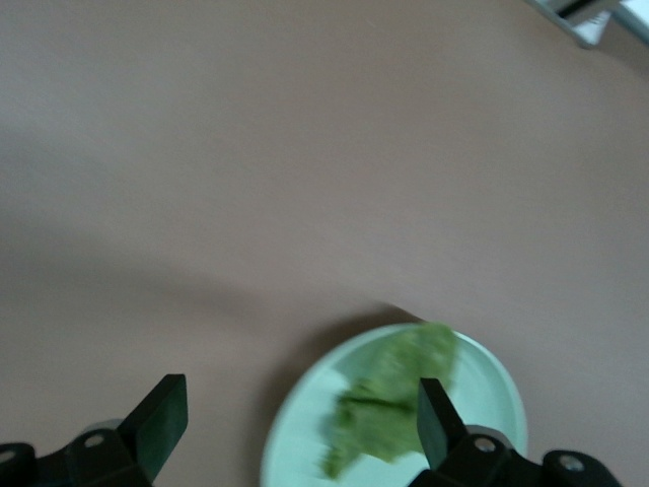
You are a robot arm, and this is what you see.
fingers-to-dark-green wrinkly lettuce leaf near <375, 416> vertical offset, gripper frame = down 5.8 cm
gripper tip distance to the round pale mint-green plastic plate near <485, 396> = 19.5 cm
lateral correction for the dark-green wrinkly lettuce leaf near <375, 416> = right
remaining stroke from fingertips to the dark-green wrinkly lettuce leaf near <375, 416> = 9.2 cm
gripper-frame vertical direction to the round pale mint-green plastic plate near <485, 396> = down
